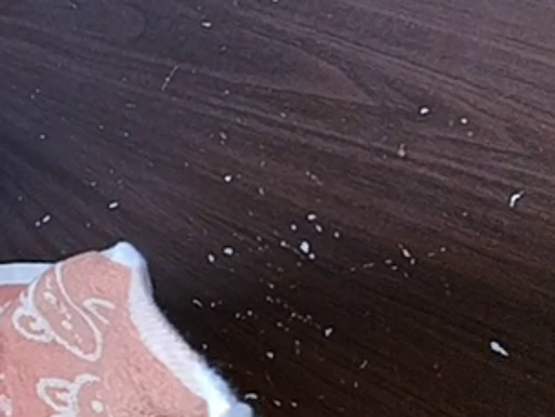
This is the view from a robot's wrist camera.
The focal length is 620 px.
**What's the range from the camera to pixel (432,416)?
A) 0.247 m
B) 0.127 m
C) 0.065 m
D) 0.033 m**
A) 0.247 m

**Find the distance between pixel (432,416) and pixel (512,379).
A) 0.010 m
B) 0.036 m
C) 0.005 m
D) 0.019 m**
B) 0.036 m

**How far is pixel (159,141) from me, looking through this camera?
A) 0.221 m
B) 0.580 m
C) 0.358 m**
C) 0.358 m

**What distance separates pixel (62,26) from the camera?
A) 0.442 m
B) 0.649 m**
A) 0.442 m

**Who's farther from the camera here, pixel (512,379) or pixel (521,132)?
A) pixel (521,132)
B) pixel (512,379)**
A) pixel (521,132)

